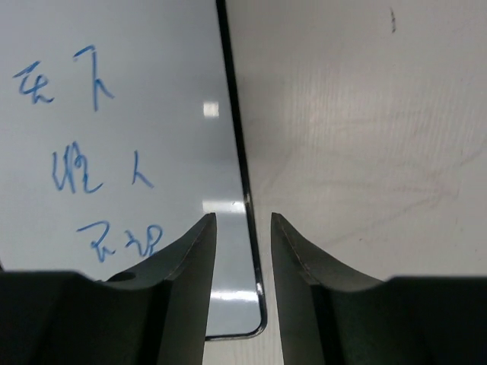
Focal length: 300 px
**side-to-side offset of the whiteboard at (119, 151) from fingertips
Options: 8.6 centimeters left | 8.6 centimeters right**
8.6 centimeters left

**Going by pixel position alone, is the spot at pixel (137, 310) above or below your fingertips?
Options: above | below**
below

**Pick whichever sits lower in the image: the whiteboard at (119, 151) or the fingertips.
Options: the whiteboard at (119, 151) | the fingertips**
the fingertips

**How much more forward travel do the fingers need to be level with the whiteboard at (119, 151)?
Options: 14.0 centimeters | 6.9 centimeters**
6.9 centimeters

